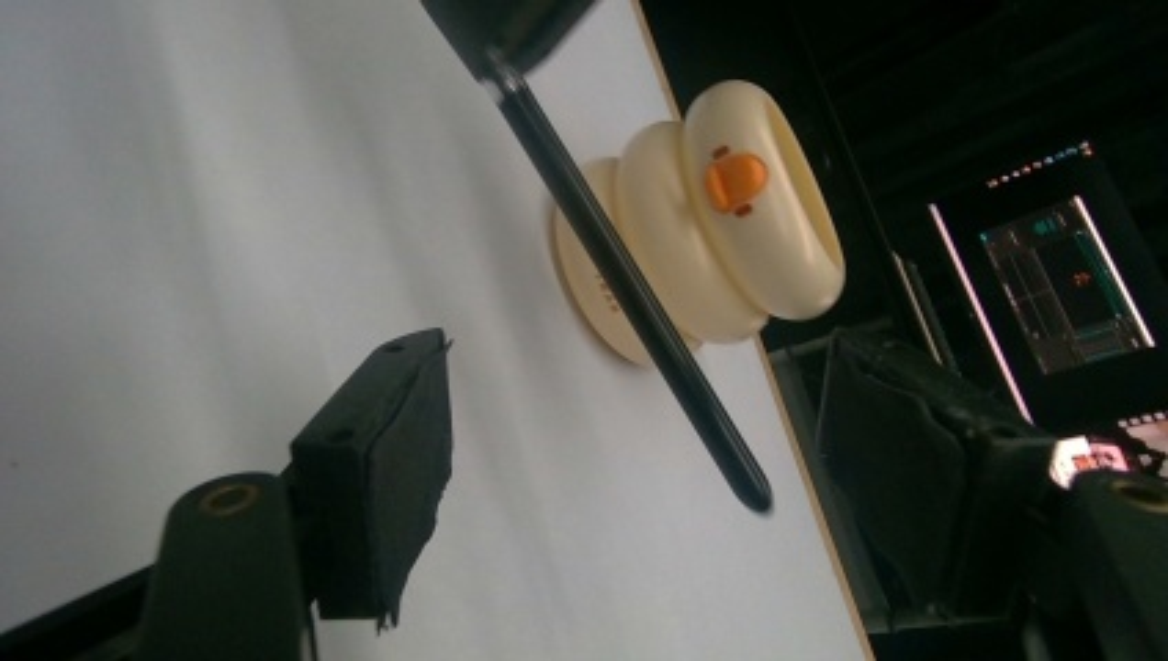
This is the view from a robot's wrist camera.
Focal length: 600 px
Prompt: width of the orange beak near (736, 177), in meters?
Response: Somewhere near 0.020 meters.

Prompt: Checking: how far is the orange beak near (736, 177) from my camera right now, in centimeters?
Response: I'd say 20.7 centimeters.

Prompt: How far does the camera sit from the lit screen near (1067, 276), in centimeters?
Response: The depth is 145.6 centimeters.

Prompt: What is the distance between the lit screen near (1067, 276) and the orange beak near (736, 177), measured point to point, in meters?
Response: ~1.689 meters

